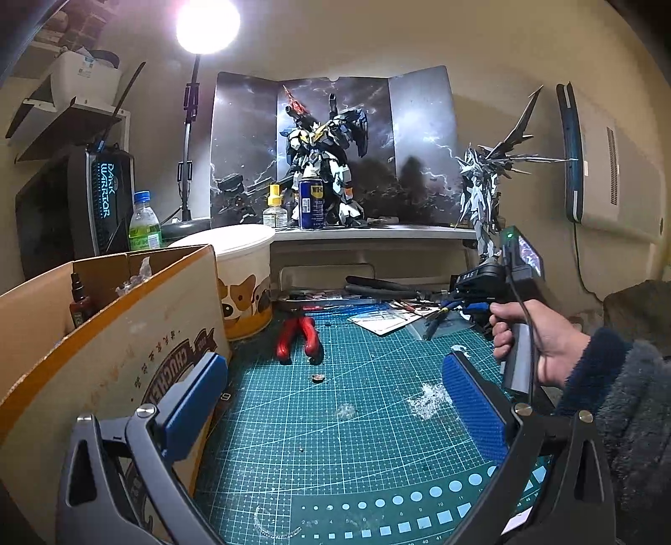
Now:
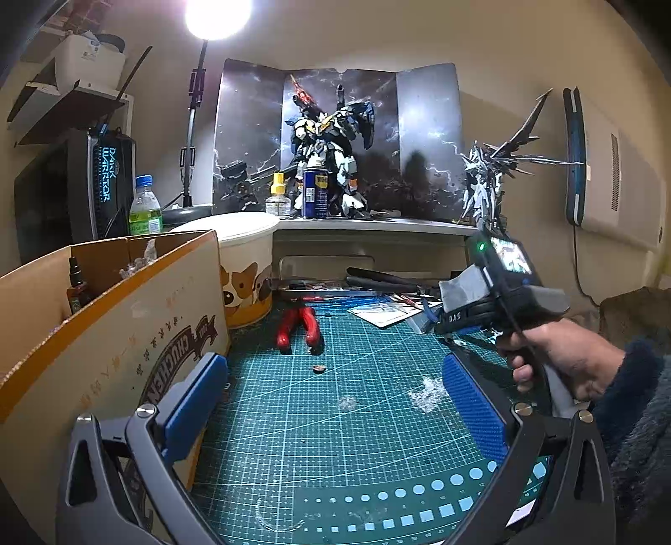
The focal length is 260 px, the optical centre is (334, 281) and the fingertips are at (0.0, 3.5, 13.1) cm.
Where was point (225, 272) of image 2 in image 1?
[223, 285]
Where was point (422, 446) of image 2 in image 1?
[420, 453]
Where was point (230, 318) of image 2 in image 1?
[230, 330]
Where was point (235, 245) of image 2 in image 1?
[232, 258]
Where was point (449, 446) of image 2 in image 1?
[448, 452]
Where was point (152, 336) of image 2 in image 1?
[149, 350]
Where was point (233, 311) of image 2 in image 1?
[232, 323]
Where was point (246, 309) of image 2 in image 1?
[246, 320]
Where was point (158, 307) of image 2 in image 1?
[156, 321]
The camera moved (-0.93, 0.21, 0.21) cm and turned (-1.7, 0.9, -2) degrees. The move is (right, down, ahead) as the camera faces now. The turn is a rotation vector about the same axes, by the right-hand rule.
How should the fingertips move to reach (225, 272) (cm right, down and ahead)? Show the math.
Match in image 1: (223, 285)
Lens distortion: small
With the camera's turn undone = (223, 285) rotated by (1.7, -0.9, 2) degrees = (218, 273)
Disparity in x = 218 − 225 = -7 px, too small to triangulate
Depth ≈ 30.9 cm
Right of the camera ≈ -13.9 cm
Down from the camera ≈ -1.1 cm
From the fingertips = (right, down, depth) − fingertips = (-13.9, -1.1, 30.9) − (0.0, 3.5, 13.1) = (-13.9, -4.6, 17.8) cm
If I closed now, would that point be between the fingertips? no
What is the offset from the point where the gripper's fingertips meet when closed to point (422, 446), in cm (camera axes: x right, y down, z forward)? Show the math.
Match in image 1: (420, 453)
Lens distortion: noticeable, but triangulation still works here
With the camera's turn undone = (420, 453) rotated by (1.7, -0.9, 2) degrees = (408, 444)
Disparity in x = 408 − 422 = -14 px
Pixels from centre = 408 − 334 = 74 px
Depth = (focal length × move right − pixels from centre × move ahead) ÷ disparity = (260 × (-0.93) − 74 × 0.21) ÷ (-14) = (-241.8 − 15.54) ÷ (-14) = -257.34 ÷ (-14) = 18.4 cm
Right of the camera ≈ 7.7 cm
Down from the camera ≈ 14.5 cm
From the fingertips = (right, down, depth) − fingertips = (7.7, 14.5, 18.4) − (0.0, 3.5, 13.1) = (7.7, 11.0, 5.3) cm
If I closed now, would that point be between the fingertips? no
